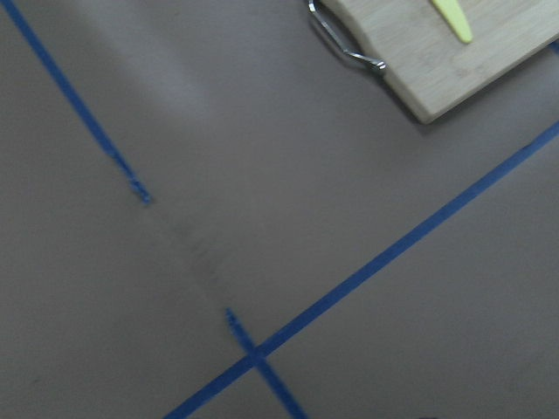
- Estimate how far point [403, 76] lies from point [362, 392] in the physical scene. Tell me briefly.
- Roughly 10.3 inches.
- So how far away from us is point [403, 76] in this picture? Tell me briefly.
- Roughly 13.9 inches.
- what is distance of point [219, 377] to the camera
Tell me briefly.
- Looks like 12.0 inches.
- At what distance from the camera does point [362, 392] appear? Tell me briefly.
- Somewhere near 12.1 inches.
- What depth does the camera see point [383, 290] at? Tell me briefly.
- Somewhere near 12.7 inches.
